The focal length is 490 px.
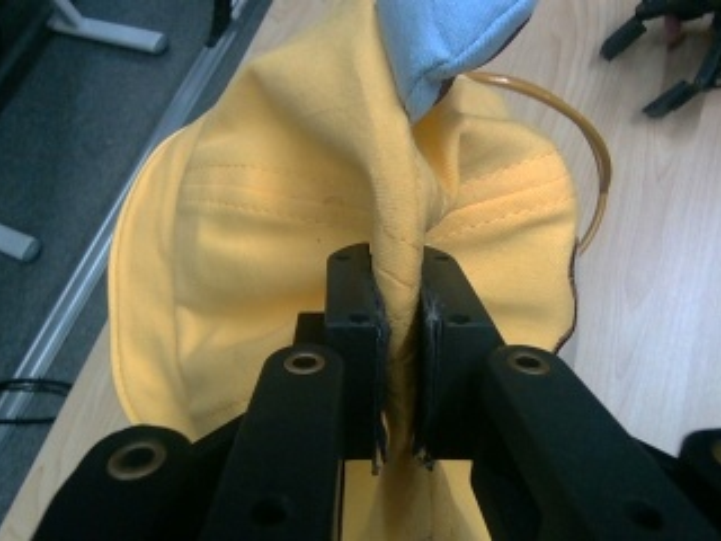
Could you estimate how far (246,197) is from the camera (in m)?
0.16

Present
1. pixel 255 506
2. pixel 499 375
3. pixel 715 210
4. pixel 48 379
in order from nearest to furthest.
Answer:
pixel 255 506, pixel 499 375, pixel 715 210, pixel 48 379

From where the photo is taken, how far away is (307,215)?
0.499 ft

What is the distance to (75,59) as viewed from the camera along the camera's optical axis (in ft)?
5.25

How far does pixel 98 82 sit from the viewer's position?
1534 millimetres

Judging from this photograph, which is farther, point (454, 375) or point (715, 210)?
point (715, 210)

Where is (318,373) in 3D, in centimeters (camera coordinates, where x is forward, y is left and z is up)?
(7.1, 0.6, -1.5)

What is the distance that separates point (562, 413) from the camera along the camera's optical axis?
63 millimetres

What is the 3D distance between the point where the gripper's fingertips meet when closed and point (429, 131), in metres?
0.06

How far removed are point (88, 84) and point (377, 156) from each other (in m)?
1.79

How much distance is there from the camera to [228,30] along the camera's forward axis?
1513 millimetres

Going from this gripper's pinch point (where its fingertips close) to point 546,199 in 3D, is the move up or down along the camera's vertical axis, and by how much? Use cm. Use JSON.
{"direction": "up", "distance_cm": 3.1}

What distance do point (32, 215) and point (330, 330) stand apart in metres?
1.62

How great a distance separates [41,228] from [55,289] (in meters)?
0.21

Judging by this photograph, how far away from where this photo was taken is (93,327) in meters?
1.21

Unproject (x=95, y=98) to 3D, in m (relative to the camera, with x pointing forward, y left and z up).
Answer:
(1.512, 0.839, 0.547)

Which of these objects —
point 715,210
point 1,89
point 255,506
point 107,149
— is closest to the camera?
point 255,506

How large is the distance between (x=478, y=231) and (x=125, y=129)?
1534mm

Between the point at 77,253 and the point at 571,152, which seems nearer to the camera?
the point at 571,152

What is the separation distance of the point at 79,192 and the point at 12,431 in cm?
66.0

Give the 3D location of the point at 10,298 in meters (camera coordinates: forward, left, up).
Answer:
(1.289, 0.955, -0.077)

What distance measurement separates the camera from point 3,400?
46.45 inches

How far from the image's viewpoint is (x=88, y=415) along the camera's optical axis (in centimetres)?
46.6

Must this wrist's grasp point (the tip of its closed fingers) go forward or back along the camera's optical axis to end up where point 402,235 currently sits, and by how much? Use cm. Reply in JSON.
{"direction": "back", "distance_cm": 2.4}

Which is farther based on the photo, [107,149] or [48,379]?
[107,149]

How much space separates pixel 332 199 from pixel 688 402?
36.8 cm

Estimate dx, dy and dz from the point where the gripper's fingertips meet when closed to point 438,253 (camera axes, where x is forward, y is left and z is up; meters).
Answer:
(0.000, -0.012, 0.011)
